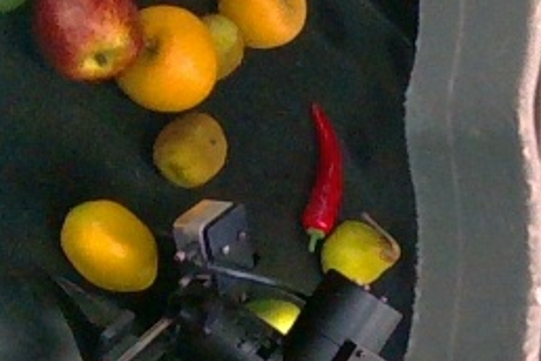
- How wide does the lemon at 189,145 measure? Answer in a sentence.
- The span of the lemon at 189,145 from edge to edge is 62 millimeters.
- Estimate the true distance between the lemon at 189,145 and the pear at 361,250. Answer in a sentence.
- The vector from the lemon at 189,145 to the pear at 361,250 has a length of 234 millimeters.
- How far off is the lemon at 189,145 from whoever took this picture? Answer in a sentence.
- Along the camera's viewing axis, the lemon at 189,145 is 670 millimeters out.
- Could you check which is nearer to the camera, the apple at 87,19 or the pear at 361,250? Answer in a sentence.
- Between the apple at 87,19 and the pear at 361,250, the one that comes first in depth is the apple.
